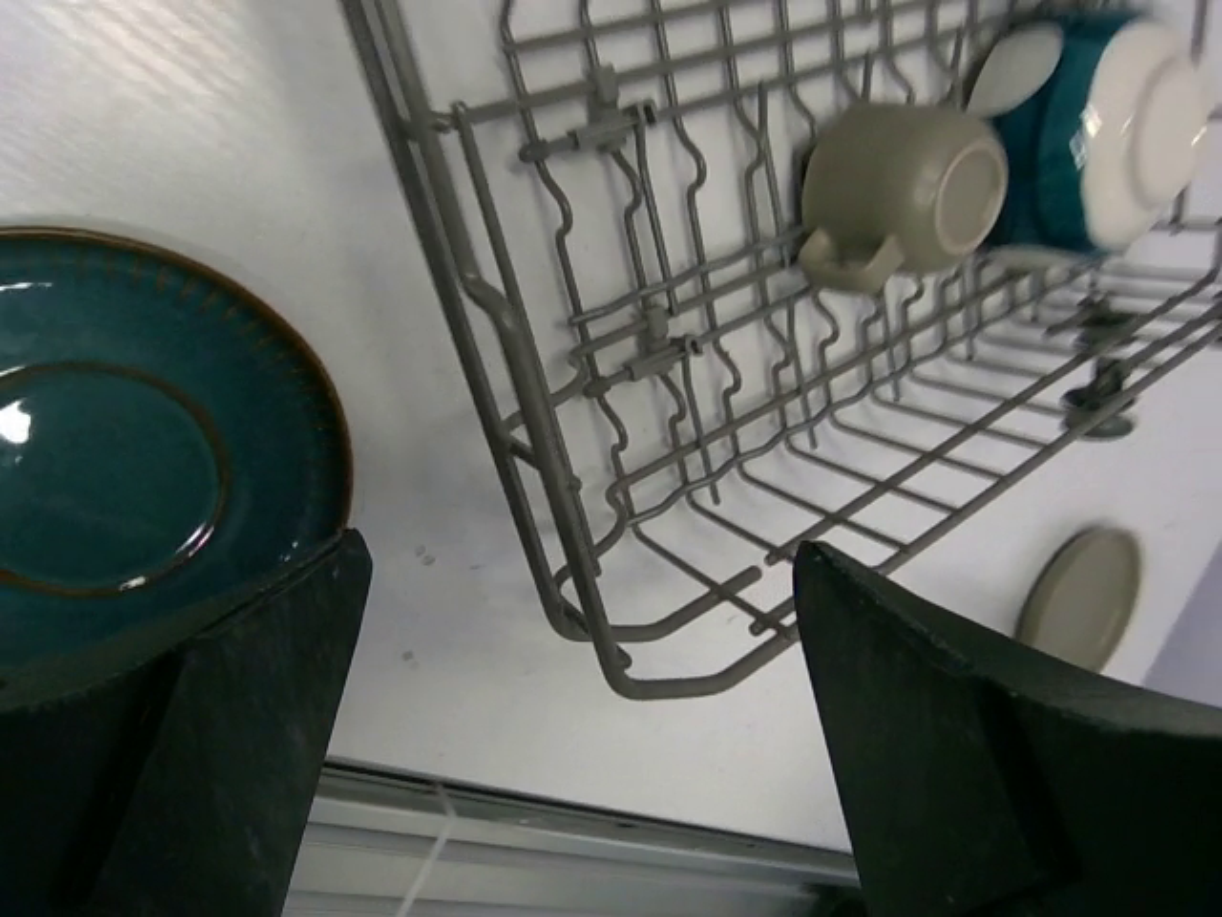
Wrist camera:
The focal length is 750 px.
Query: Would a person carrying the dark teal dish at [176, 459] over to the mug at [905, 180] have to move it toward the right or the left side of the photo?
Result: Right
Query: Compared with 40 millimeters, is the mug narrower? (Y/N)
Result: N
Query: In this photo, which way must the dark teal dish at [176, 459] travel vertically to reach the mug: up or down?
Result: Up
